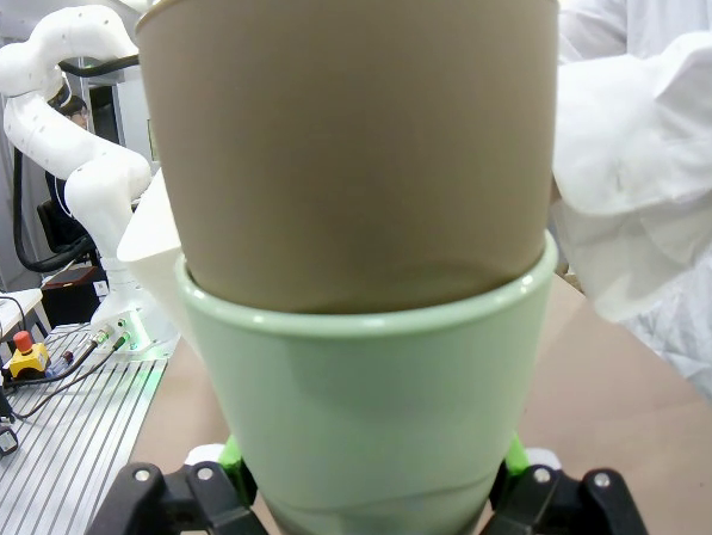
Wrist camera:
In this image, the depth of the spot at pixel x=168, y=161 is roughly 0.061 m.
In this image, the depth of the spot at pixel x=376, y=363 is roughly 0.060 m.
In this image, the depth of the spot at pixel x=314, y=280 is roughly 0.058 m.
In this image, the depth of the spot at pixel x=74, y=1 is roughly 2.947 m.
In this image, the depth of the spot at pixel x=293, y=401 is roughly 0.066 m.
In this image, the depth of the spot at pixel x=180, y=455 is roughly 0.382 m.
